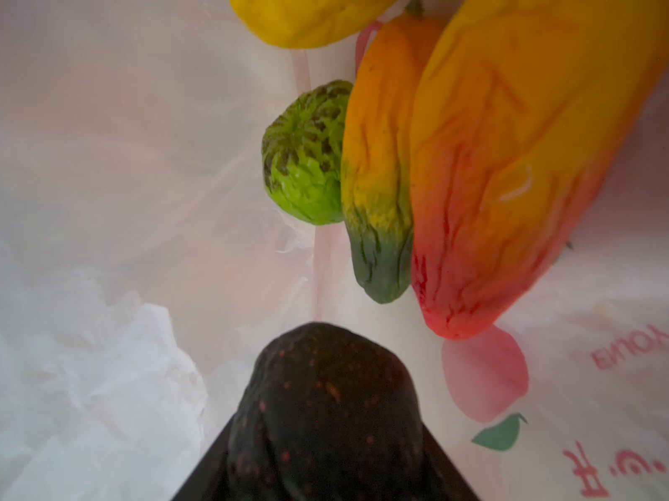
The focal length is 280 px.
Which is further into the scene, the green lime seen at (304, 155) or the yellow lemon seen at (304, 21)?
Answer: green lime
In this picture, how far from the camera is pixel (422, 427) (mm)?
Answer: 79
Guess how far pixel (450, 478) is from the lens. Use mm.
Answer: 63
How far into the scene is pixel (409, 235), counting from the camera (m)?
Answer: 0.118
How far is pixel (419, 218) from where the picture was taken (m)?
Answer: 0.092
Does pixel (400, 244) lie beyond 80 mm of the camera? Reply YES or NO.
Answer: YES
